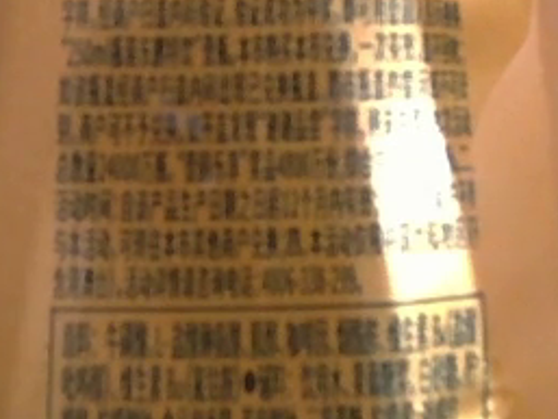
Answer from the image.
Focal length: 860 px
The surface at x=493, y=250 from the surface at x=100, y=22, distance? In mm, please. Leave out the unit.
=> 31
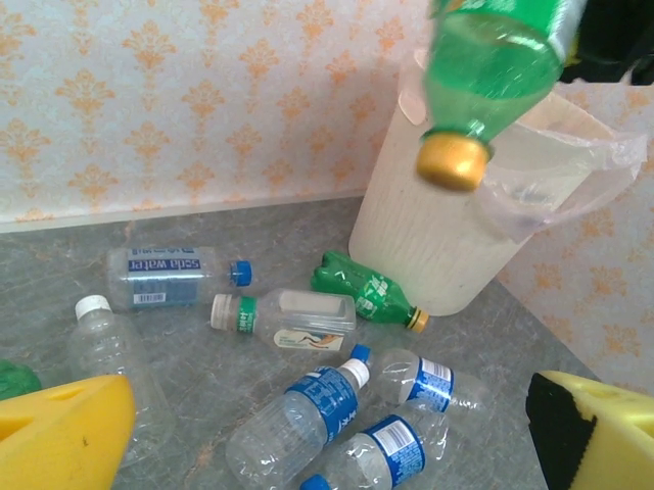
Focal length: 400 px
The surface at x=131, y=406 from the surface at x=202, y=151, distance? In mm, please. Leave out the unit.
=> 550
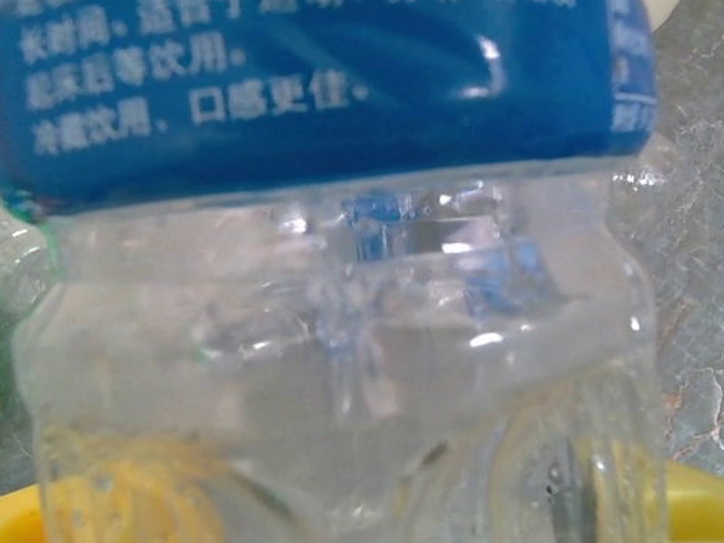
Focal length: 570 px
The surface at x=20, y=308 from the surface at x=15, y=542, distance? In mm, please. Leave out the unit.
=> 282
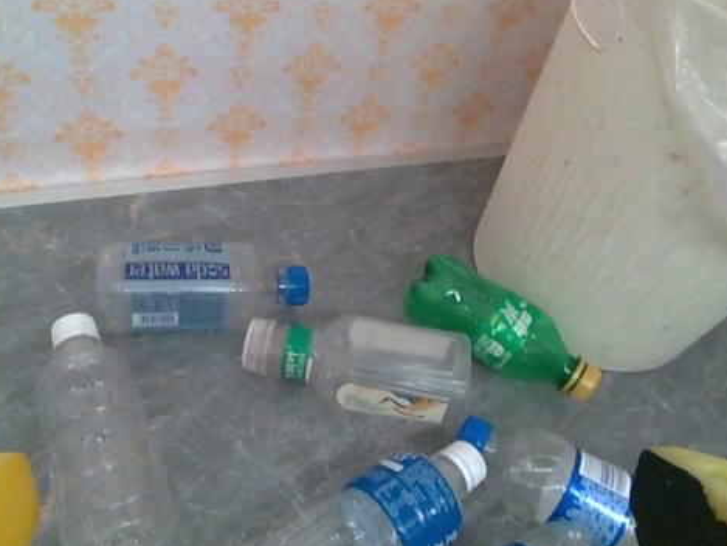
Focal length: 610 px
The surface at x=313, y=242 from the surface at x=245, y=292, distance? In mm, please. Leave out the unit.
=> 135
